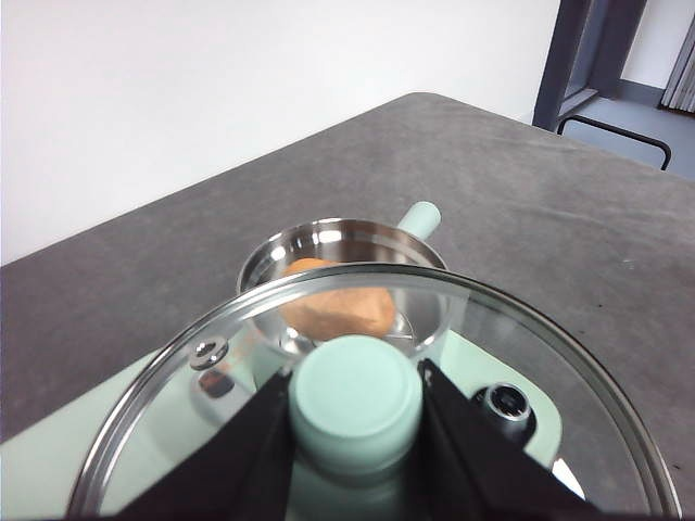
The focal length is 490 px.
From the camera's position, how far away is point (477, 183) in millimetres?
744

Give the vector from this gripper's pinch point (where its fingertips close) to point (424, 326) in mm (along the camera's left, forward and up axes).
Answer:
(-26, 70, 4)

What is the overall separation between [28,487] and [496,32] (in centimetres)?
121.7

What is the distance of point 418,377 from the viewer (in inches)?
4.42

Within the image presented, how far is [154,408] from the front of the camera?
16.7 cm

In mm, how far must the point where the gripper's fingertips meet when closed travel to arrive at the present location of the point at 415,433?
21

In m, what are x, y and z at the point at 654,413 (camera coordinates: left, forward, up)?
(-0.267, 0.444, -0.136)

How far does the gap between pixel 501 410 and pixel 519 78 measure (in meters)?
1.37

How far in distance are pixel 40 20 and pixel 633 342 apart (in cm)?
68.3

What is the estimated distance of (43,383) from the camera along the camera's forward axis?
0.45 metres

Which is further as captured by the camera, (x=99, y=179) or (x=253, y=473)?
(x=99, y=179)

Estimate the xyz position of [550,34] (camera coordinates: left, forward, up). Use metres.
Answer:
(-0.540, 1.379, 0.632)

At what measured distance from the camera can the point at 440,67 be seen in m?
1.05

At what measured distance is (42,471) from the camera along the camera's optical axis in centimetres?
30.0

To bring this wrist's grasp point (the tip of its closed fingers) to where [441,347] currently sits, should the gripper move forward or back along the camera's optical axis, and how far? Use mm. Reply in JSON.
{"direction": "forward", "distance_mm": 65}

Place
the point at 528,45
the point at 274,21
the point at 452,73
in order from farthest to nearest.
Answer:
the point at 528,45
the point at 452,73
the point at 274,21

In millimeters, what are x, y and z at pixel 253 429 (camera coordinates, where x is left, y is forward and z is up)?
(18, 89, -30)

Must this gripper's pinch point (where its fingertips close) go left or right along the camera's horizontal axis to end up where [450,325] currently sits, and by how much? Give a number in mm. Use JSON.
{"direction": "right", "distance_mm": 36}

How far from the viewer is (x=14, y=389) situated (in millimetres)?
444

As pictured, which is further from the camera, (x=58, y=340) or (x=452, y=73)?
(x=452, y=73)

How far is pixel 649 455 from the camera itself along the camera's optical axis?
0.14m

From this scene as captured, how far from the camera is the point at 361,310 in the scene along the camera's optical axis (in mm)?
194

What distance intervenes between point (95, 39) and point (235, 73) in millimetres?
190

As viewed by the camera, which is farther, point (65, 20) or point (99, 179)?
point (99, 179)

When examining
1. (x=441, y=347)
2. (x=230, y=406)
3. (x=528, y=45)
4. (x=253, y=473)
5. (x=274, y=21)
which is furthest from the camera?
(x=528, y=45)

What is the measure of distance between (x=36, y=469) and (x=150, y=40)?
482mm

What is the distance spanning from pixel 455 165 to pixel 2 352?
63.2cm
